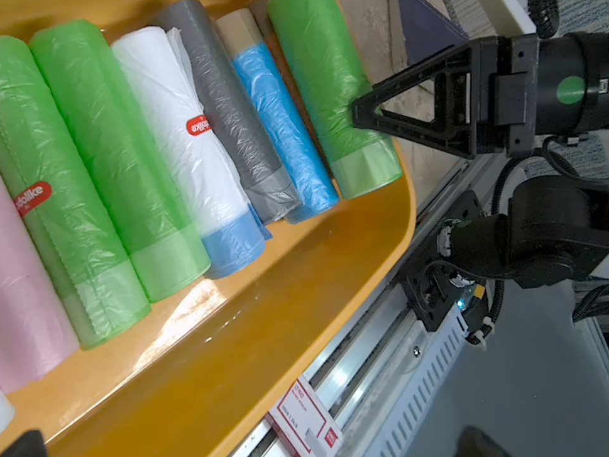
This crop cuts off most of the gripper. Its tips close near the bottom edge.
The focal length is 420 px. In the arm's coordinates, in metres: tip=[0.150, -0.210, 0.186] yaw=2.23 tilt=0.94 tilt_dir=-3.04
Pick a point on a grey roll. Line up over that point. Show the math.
Grey roll: at (225, 100)
Where the gripper would land: (64, 383)
Gap right in the image ≈ 0.067 m
Gap up in the image ≈ 0.160 m
Image right, in the arm's axes = (cos(yaw), sin(yaw)) = (cos(2.23), sin(2.23)) = (-0.612, 0.790)
Image up, in the arm's axes = (-sin(yaw), cos(yaw)) = (-0.790, -0.612)
Move = gap right · image right + gap up · image up = 0.067 · (-0.612, 0.790) + 0.160 · (-0.790, -0.612) = (-0.167, -0.045) m
New position = tip + move = (0.150, -0.210) + (-0.167, -0.045) = (-0.017, -0.255) m
Distance to move = √((-0.167)² + (-0.045)²) = 0.173 m
Lined up before the move (within 0.02 m)? 0.173 ≥ 0.02, so no
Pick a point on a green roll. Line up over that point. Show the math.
Green roll: at (305, 11)
Where the gripper would land: (64, 383)
Gap right in the image ≈ 0.107 m
Gap up in the image ≈ 0.221 m
Image right, in the arm's axes = (cos(yaw), sin(yaw)) = (cos(2.23), sin(2.23)) = (-0.612, 0.790)
Image up, in the arm's axes = (-sin(yaw), cos(yaw)) = (-0.790, -0.612)
Move = gap right · image right + gap up · image up = 0.107 · (-0.612, 0.790) + 0.221 · (-0.790, -0.612) = (-0.240, -0.051) m
New position = tip + move = (0.150, -0.210) + (-0.240, -0.051) = (-0.090, -0.261) m
Distance to move = √((-0.240)² + (-0.051)²) = 0.245 m
Lined up before the move (within 0.02 m)? 0.245 ≥ 0.02, so no
